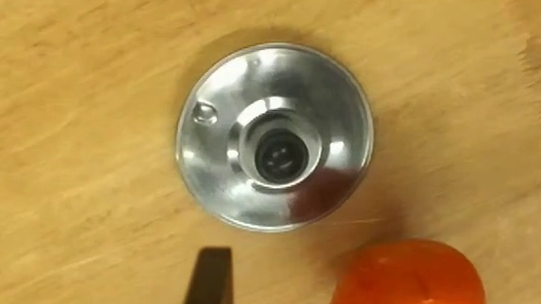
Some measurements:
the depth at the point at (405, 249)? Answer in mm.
308mm.
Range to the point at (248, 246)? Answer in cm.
34.9cm.
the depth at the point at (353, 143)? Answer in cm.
32.6cm.
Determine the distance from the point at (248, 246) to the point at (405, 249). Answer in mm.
83mm.
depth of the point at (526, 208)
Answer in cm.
36.4cm.
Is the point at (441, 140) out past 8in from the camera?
Yes.
